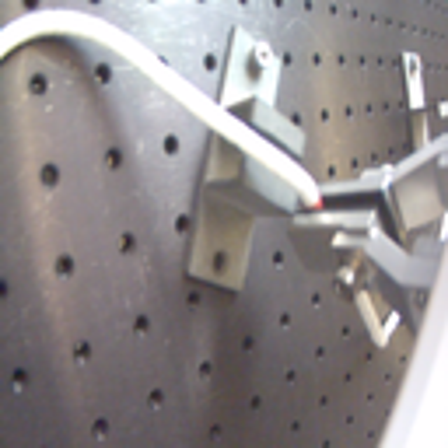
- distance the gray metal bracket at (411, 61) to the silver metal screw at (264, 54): 172 mm
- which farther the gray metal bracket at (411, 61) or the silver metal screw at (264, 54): the gray metal bracket
